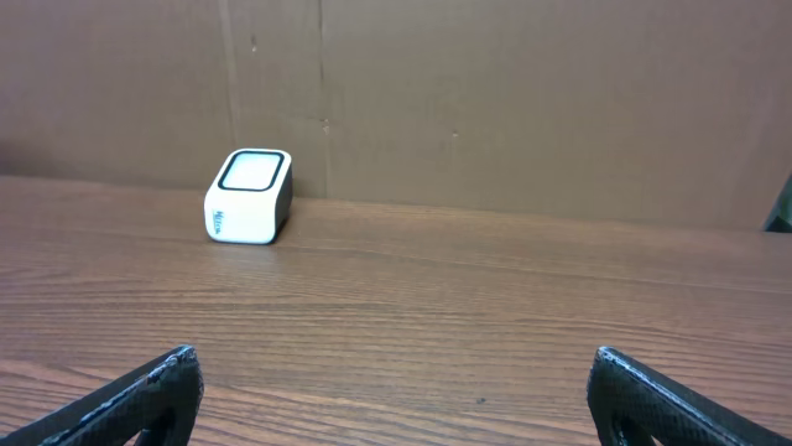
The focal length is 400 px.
the white scanner physical width: 10.3 cm
the white scanner depth (from camera): 49.1 cm
